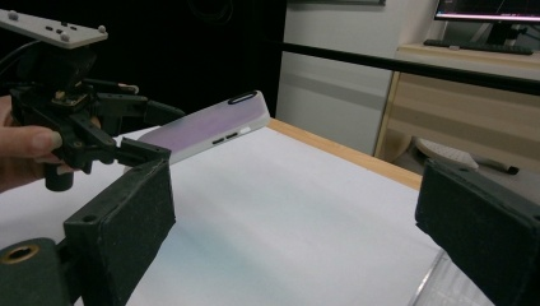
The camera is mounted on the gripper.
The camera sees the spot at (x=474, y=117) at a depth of 120.3 centimetres.
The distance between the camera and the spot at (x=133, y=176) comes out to 7.9 centimetres.
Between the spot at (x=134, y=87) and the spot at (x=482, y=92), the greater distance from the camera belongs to the spot at (x=482, y=92).
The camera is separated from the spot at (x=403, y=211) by 38.6 centimetres.
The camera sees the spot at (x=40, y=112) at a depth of 21.2 centimetres.
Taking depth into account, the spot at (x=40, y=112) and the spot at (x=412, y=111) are 148.0 centimetres apart.
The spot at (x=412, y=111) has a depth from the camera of 138.1 centimetres.
